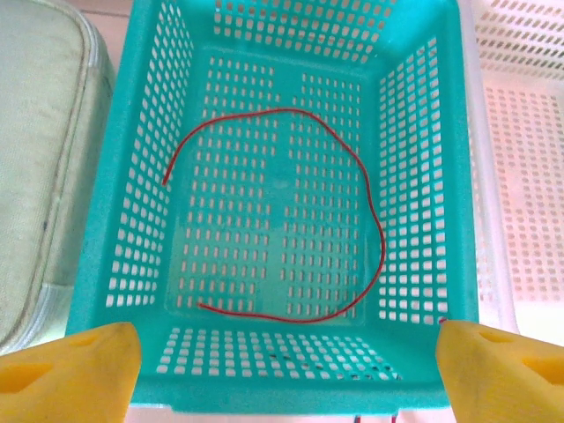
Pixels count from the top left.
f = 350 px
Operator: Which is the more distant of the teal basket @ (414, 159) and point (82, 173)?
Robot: the teal basket @ (414, 159)
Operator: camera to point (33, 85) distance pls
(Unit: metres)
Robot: 0.232 metres
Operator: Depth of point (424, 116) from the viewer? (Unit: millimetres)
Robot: 307 millimetres
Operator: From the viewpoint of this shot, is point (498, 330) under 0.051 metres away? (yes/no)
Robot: no
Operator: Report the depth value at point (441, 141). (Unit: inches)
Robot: 11.2 inches
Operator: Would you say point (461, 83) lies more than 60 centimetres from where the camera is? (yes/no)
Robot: no
